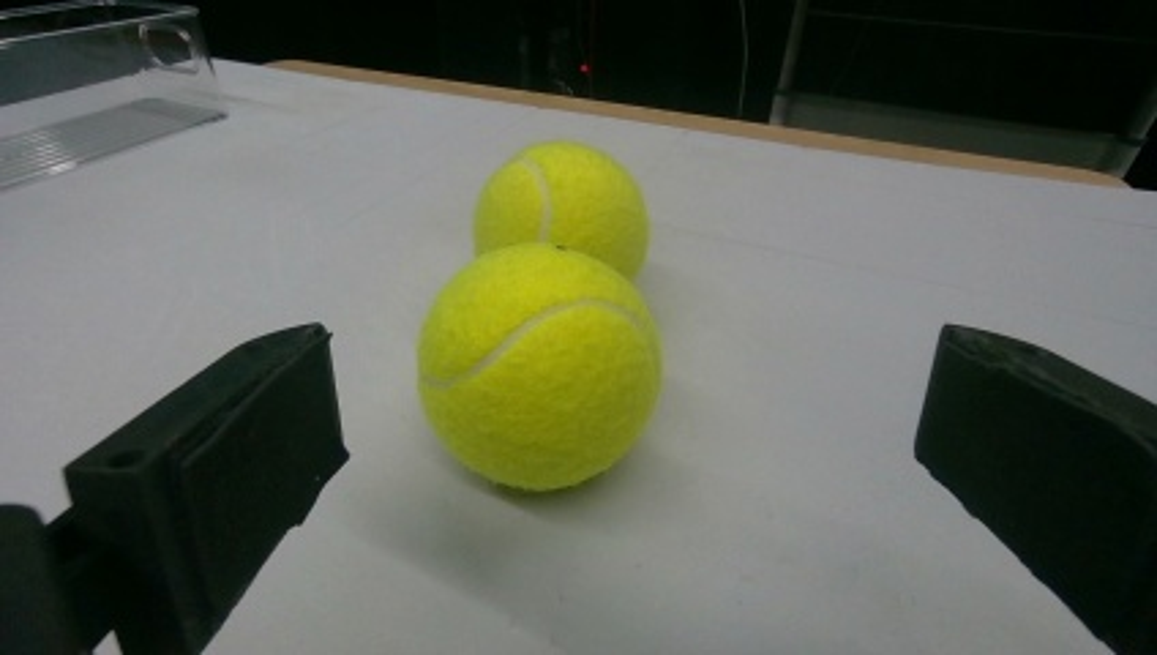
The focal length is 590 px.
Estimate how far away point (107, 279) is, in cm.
25.9
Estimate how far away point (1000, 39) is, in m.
1.178
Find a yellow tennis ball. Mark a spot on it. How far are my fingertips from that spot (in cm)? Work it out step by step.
Where the fingertips would meet: at (623, 372), depth ≈ 11.2 cm
Yellow tennis ball: at (541, 364), depth ≈ 13.3 cm
Forward = object depth − fingertip depth = 13.3 − 11.2 = 2.1 cm
Right of the fingertips ≈ -1.7 cm
Down from the fingertips ≈ 0.0 cm
Total distance = √(forward² + right² + down²) = √(2.1² + (-1.7)² + 0.0²) = 2.7 cm
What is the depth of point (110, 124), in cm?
38.1
